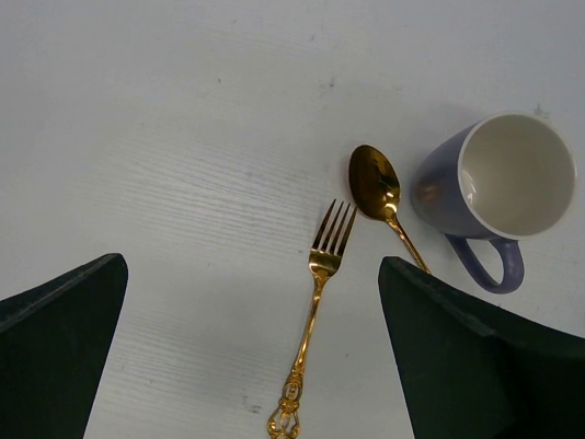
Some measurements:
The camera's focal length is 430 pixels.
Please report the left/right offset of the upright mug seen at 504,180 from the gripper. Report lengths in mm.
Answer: right: 182
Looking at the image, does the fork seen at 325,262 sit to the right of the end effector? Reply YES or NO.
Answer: YES.
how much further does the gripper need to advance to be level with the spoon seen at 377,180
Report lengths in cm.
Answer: 15.3
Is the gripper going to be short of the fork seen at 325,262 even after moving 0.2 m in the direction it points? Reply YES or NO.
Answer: NO.
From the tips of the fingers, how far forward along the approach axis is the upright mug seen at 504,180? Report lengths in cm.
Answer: 14.2
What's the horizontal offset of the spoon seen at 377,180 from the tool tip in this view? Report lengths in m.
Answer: right: 0.090
